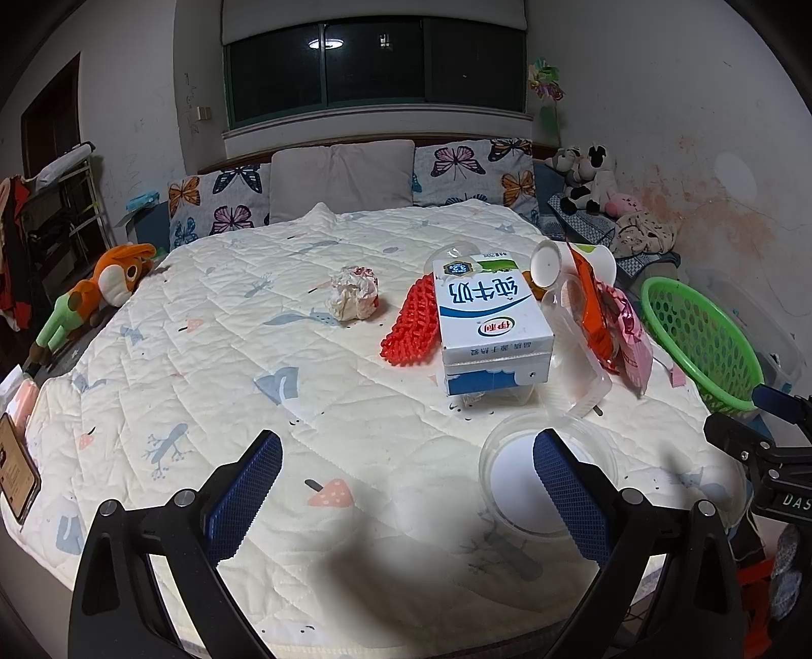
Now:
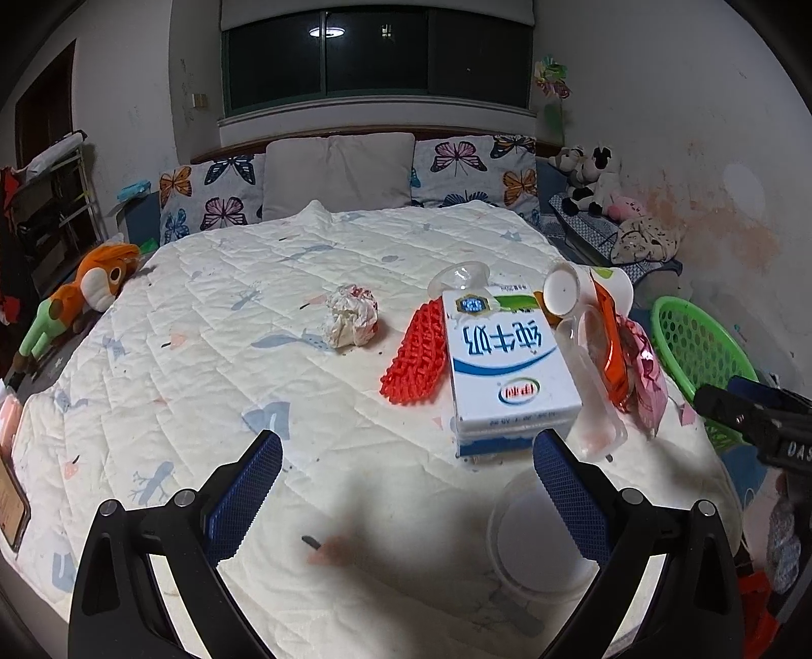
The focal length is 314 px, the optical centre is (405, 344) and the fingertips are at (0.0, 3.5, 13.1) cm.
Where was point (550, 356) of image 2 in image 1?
[524, 300]
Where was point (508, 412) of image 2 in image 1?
[487, 342]
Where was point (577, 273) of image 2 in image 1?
[559, 247]
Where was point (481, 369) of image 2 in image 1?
[464, 312]
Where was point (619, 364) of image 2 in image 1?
[597, 318]
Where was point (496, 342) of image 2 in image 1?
[477, 293]
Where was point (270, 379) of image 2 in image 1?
[280, 349]
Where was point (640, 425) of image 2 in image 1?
[629, 384]
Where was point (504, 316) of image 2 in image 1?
[486, 275]
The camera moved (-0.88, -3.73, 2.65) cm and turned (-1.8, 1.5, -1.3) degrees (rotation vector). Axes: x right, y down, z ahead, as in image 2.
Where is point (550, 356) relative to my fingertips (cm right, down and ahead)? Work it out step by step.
Same point in image 1: (524, 300)
Lens distortion: small
With the camera's turn undone = (524, 300) rotated by (1.8, -1.5, 1.3) degrees = (516, 293)
Disparity in y = 293 - 356 = -63 px
Pixels from centre = 293 - 344 = -51 px
Depth = (focal length × move down - pixels from centre × move ahead) / disparity = (314 × (-3.73) - (-51) × 2.65) / (-63) = (-1171.22 - (-135.15)) / (-63) = -1036.07 / (-63) = 16.4 cm
Right of the camera ≈ 8.2 cm
Down from the camera ≈ 0.6 cm
Offset = (right, down, depth) - fingertips = (8.2, 0.6, 16.4) - (0.0, 3.5, 13.1) = (8.2, -2.9, 3.3) cm
Between the fingers? no
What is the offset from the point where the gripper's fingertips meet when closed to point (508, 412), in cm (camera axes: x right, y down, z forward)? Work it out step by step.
Same point in image 1: (487, 342)
Lens distortion: small
With the camera's turn undone = (487, 342) rotated by (1.8, -1.5, 1.3) degrees = (478, 334)
Disparity in y = 334 - 412 = -78 px
Pixels from centre = 334 - 344 = -10 px
Depth = (focal length × move down - pixels from centre × move ahead) / disparity = (314 × (-3.73) - (-10) × 2.65) / (-78) = (-1171.22 - (-26.5)) / (-78) = -1144.72 / (-78) = 14.7 cm
Right of the camera ≈ 5.1 cm
Down from the camera ≈ 3.3 cm
Offset = (right, down, depth) - fingertips = (5.1, 3.3, 14.7) - (0.0, 3.5, 13.1) = (5.1, -0.2, 1.6) cm
Between the fingers? no
